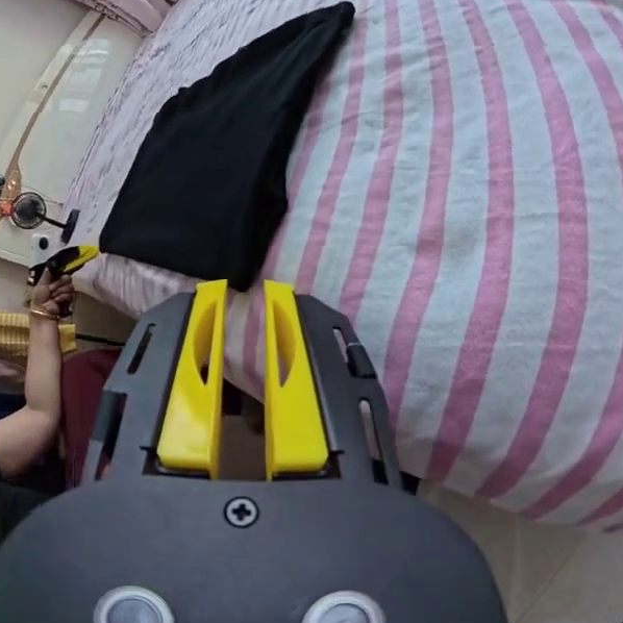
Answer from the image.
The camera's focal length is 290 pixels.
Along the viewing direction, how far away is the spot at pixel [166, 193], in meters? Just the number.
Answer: 0.513
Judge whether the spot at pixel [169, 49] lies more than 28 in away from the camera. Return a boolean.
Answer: true
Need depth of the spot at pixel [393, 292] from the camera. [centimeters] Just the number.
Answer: 22.1
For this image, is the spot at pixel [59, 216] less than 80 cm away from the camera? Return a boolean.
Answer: false
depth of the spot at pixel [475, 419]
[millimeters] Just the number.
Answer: 175
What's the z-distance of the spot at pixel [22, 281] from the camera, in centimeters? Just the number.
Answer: 166.9
